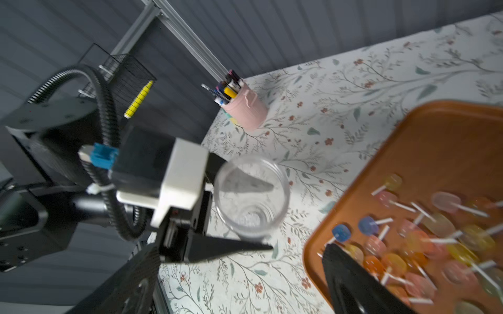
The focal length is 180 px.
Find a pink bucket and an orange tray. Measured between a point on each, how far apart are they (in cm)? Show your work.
Pink bucket: at (247, 109), depth: about 48.2 cm
Orange tray: at (442, 149), depth: about 23.3 cm
Gap in the image plane: about 27.8 cm
Depth gap = 48.2 - 23.3 = 24.9 cm
Distance = sqrt(gap in the image plane^2 + depth gap^2) = sqrt(27.8^2 + 24.9^2) = 37.3 cm
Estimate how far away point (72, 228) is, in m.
0.173
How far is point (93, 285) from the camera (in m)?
0.623
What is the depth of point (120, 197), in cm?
10.8
